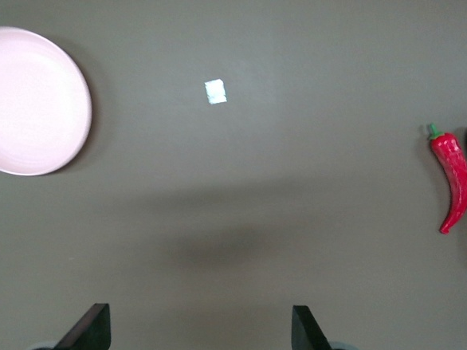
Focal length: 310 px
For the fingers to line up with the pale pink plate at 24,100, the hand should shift 27.8 centimeters left.
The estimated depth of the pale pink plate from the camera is 44.6 centimeters.
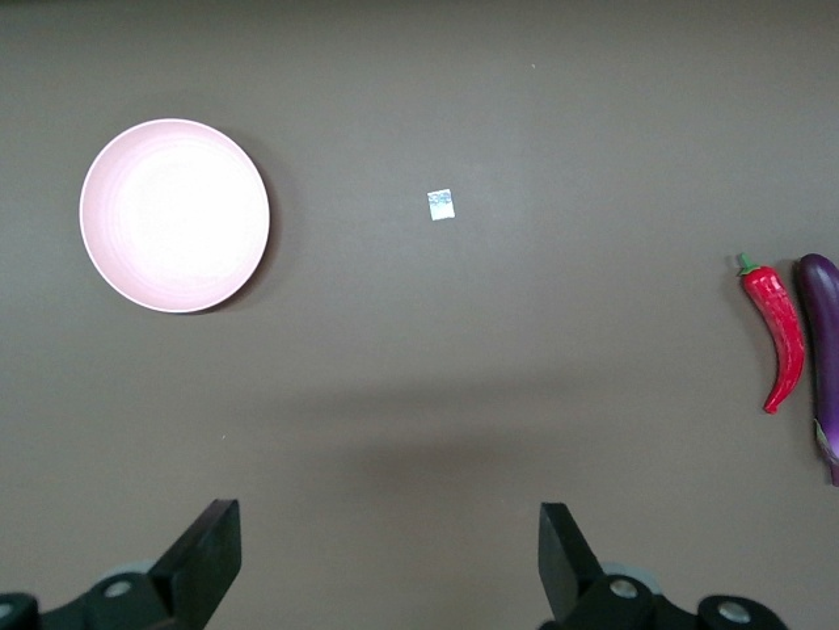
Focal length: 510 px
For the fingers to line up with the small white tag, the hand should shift 2.8 centimeters right.
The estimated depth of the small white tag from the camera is 54.2 centimeters.
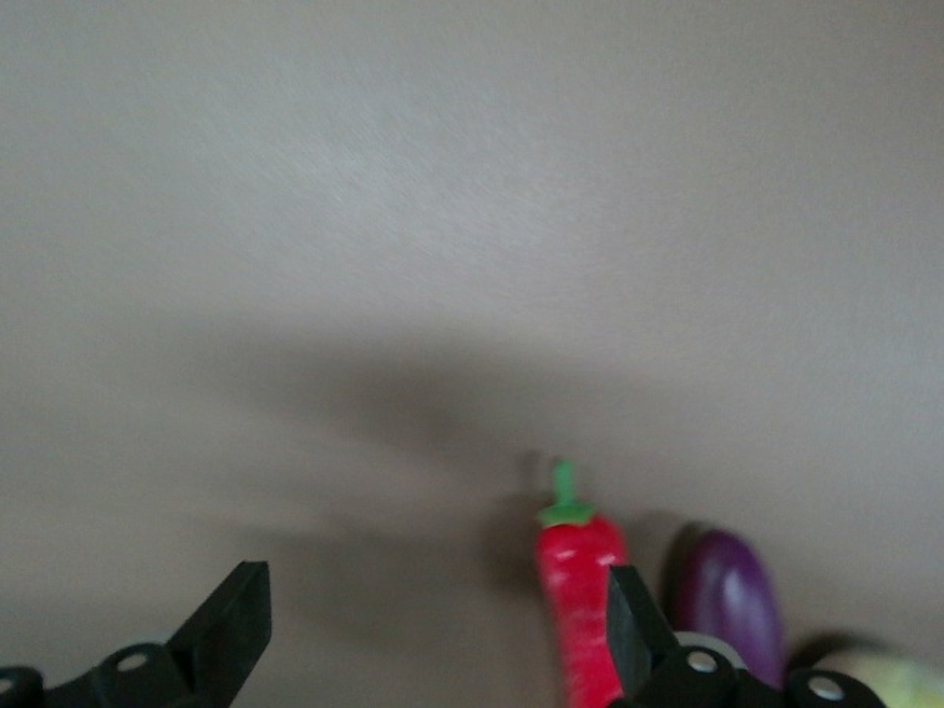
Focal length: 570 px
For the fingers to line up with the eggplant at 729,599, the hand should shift 10.0 centimeters right.
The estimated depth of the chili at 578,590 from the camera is 20.6 centimeters.
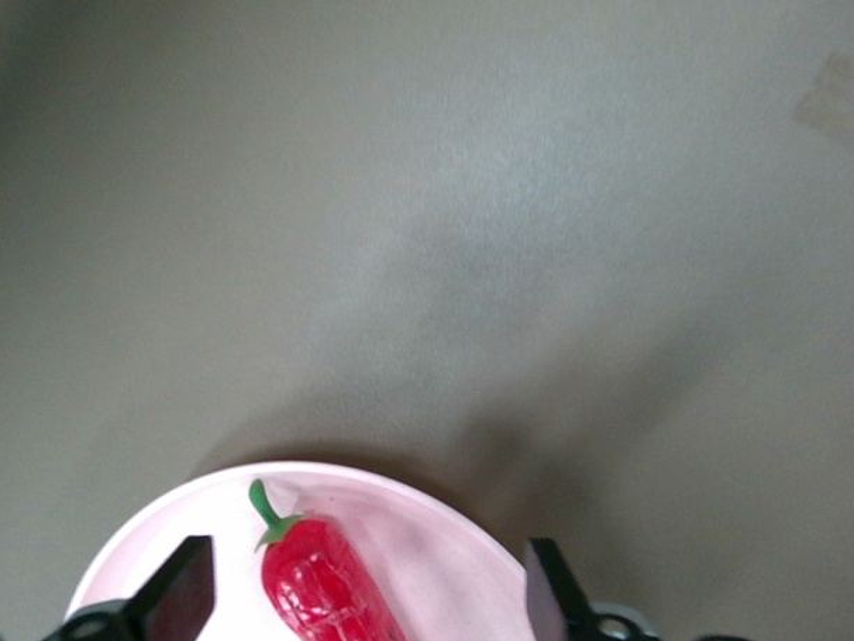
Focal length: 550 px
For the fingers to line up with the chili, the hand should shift 1.5 centimeters left.
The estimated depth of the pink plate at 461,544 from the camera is 18.7 centimeters.
